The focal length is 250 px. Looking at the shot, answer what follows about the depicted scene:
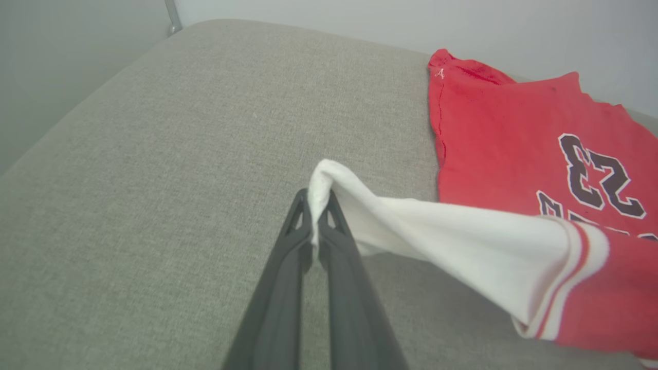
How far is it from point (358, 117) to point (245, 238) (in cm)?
16.1

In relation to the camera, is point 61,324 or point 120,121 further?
point 120,121

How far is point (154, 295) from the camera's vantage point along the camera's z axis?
0.15 meters

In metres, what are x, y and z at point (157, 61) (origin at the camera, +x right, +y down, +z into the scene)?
(-0.216, -0.148, 0.311)

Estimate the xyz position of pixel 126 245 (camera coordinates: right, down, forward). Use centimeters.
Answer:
(-13.9, 4.7, 17.0)

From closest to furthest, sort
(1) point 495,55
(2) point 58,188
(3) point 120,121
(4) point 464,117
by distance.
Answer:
(2) point 58,188 → (3) point 120,121 → (4) point 464,117 → (1) point 495,55

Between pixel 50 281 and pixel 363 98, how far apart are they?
0.30 metres

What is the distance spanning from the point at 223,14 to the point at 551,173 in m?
0.69

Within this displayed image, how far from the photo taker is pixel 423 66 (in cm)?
35.3

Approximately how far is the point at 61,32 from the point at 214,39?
0.27m

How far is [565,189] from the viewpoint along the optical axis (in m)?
0.22

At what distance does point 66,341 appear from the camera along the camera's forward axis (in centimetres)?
14.0

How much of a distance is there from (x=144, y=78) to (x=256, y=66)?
0.420 ft

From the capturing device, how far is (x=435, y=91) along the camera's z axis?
29.5cm

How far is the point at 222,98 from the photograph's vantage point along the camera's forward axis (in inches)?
10.39

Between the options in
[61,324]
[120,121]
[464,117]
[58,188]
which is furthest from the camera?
[464,117]

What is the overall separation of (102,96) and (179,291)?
0.810 ft

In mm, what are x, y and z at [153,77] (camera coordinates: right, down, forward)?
(-201, -116, 285)

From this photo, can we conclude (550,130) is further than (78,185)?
Yes

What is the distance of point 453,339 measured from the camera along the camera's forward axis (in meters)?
0.16

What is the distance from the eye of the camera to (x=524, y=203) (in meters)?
0.21

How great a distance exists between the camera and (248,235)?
0.591 ft
